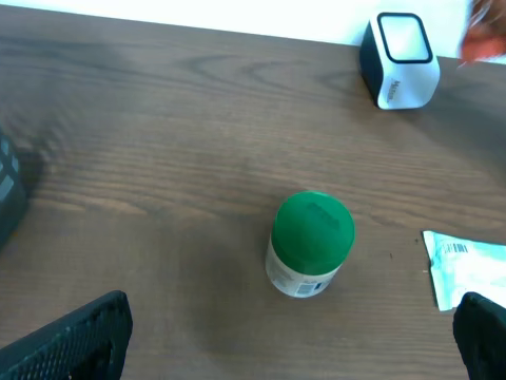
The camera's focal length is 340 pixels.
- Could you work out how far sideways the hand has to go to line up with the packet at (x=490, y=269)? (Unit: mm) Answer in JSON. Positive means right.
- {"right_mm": 198}
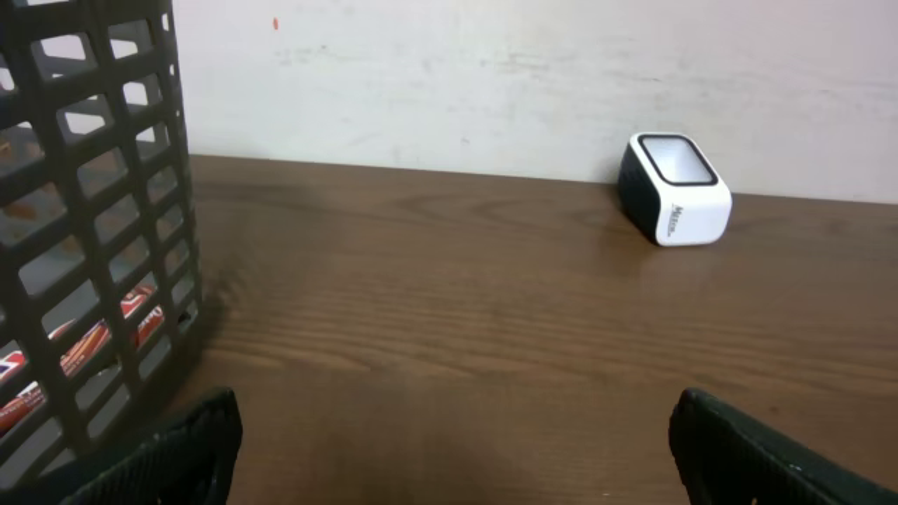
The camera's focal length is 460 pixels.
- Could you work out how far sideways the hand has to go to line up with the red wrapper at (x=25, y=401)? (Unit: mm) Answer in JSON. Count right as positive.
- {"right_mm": -163}
